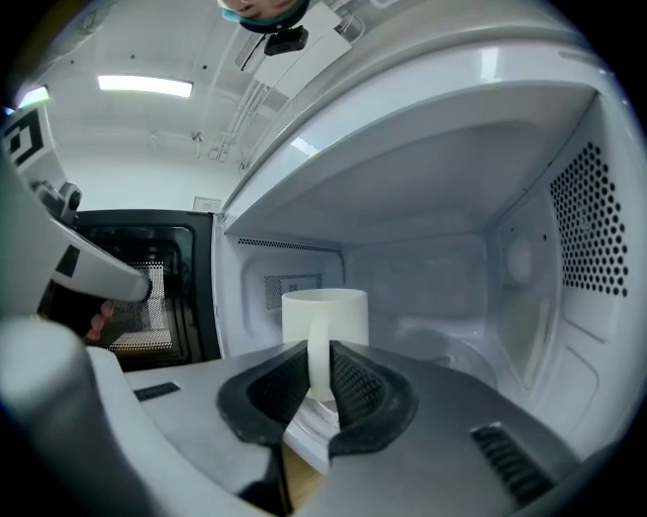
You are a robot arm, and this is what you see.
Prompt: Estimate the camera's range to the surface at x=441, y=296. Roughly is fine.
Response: ~9 in

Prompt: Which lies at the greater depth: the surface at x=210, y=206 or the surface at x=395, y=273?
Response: the surface at x=210, y=206

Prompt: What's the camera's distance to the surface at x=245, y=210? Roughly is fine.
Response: ~4 in

